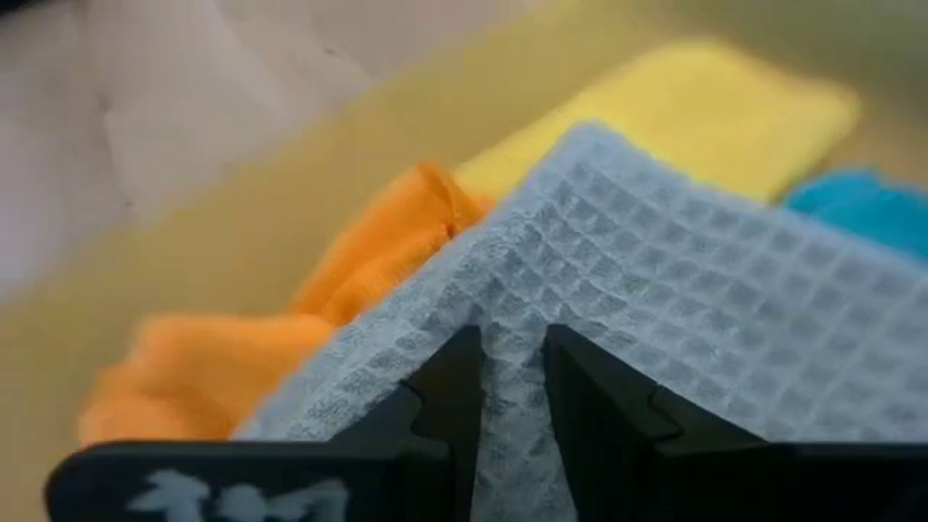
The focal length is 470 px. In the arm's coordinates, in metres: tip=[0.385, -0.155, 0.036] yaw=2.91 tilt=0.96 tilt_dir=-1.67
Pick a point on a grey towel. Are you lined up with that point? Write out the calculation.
Grey towel: at (654, 303)
Spot straight below the gripper: (510, 342)
Offset right in the picture ≈ 0.036 m
Offset up in the picture ≈ 0.010 m
Picture right, in the arm's axes = (cos(yaw), sin(yaw)) = (cos(2.91), sin(2.91)) = (-0.973, 0.230)
Picture up, in the arm's axes = (-sin(yaw), cos(yaw)) = (-0.230, -0.973)
Move = offset right × picture right + offset up × picture up = 0.036 × (-0.973, 0.230) + 0.010 × (-0.230, -0.973) = (-0.037, -0.001) m
Target = tip + move = (0.385, -0.155) + (-0.037, -0.001) = (0.348, -0.156) m
Distance to move = √((-0.037)² + (-0.001)²) = 0.037 m
Lined up (within 0.02 m)? 0.037 ≥ 0.02, so no
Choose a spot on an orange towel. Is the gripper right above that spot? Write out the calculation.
Orange towel: at (218, 355)
Spot straight below the gripper: (510, 342)
Offset right in the picture ≈ -0.079 m
Offset up in the picture ≈ 0.003 m
Picture right, in the arm's axes = (cos(yaw), sin(yaw)) = (cos(2.91), sin(2.91)) = (-0.973, 0.230)
Picture up, in the arm's axes = (-sin(yaw), cos(yaw)) = (-0.230, -0.973)
Move = offset right × picture right + offset up × picture up = -0.079 × (-0.973, 0.230) + 0.003 × (-0.230, -0.973) = (0.076, -0.021) m
Target = tip + move = (0.385, -0.155) + (0.076, -0.021) = (0.461, -0.176) m
Distance to move = √(0.076² + (-0.021)²) = 0.079 m
Lined up (within 0.02 m)? 0.079 ≥ 0.02, so no
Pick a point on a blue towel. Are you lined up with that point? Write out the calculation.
Blue towel: at (870, 203)
Spot straight below the gripper: (510, 342)
Offset right in the picture ≈ 0.107 m
Offset up in the picture ≈ 0.047 m
Picture right, in the arm's axes = (cos(yaw), sin(yaw)) = (cos(2.91), sin(2.91)) = (-0.973, 0.230)
Picture up, in the arm's axes = (-sin(yaw), cos(yaw)) = (-0.230, -0.973)
Move = offset right × picture right + offset up × picture up = 0.107 × (-0.973, 0.230) + 0.047 × (-0.230, -0.973) = (-0.115, -0.021) m
Target = tip + move = (0.385, -0.155) + (-0.115, -0.021) = (0.270, -0.176) m
Distance to move = √((-0.115)² + (-0.021)²) = 0.117 m
Lined up (within 0.02 m)? 0.117 ≥ 0.02, so no
